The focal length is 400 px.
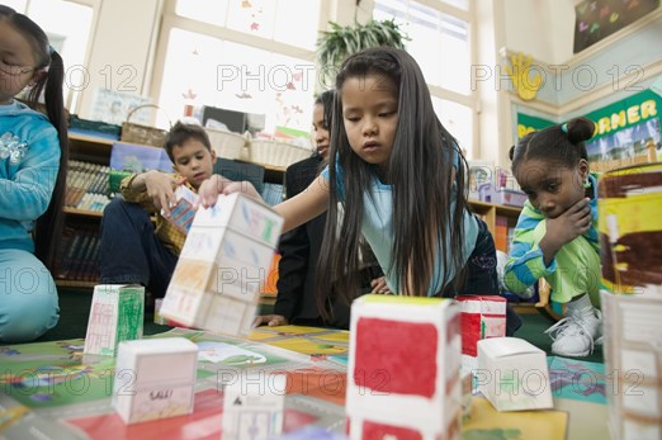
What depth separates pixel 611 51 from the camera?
2.81m

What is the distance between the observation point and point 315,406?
0.55 m

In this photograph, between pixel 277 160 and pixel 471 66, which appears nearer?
pixel 277 160

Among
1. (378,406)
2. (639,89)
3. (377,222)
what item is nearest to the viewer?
(378,406)

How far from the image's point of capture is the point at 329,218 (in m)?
0.86

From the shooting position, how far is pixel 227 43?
2.55 metres

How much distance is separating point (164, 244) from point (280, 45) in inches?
71.8

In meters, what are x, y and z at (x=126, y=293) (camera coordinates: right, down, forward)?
(-0.39, 0.14, 0.78)

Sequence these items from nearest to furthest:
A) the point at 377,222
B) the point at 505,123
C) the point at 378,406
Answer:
the point at 378,406 < the point at 377,222 < the point at 505,123

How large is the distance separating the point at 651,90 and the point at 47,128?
127 inches

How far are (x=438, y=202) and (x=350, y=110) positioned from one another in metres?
0.26

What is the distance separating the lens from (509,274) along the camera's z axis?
1.19 metres

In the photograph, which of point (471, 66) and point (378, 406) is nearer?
point (378, 406)

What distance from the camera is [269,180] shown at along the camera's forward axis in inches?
84.8

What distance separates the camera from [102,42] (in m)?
2.10

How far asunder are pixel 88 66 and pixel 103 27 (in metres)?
0.23

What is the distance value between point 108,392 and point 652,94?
10.7 ft

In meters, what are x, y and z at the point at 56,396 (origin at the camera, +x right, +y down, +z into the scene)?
(-0.37, 0.24, 0.55)

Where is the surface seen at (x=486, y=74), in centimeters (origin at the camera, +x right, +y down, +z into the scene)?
(130, -122, 327)

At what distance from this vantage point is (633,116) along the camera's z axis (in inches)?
102

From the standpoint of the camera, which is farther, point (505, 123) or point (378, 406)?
point (505, 123)

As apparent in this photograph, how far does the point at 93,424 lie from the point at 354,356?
1.08 feet

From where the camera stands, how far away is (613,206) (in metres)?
0.44
